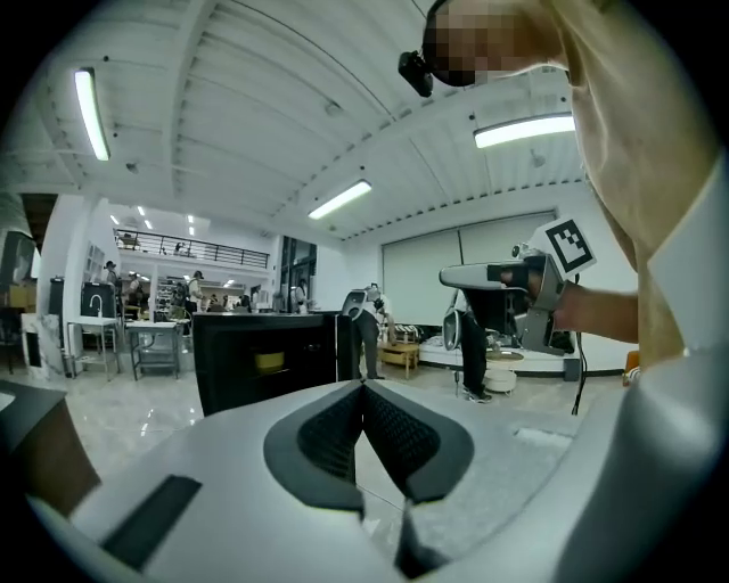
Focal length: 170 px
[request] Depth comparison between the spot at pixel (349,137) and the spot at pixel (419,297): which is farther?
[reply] The spot at pixel (419,297).
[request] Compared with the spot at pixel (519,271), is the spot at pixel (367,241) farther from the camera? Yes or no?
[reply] Yes.
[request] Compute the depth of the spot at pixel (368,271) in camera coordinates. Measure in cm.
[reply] Approx. 407 centimetres.
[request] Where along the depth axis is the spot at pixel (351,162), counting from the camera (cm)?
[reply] Approx. 183 centimetres.
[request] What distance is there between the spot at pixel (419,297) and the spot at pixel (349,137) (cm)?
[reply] Approx. 295 centimetres.
